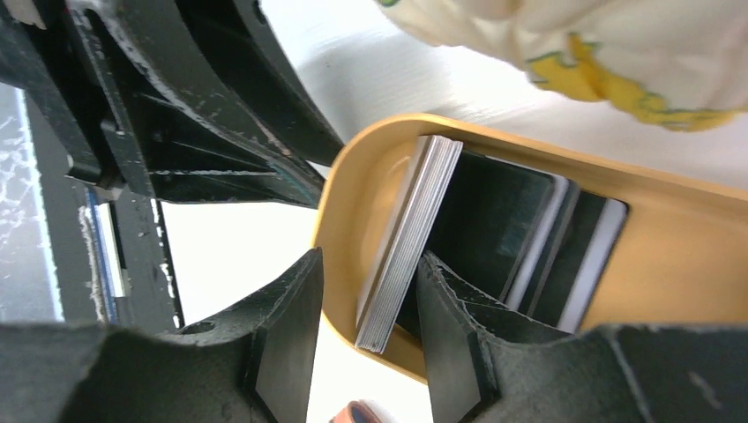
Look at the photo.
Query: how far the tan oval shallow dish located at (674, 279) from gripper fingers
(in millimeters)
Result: 126 mm
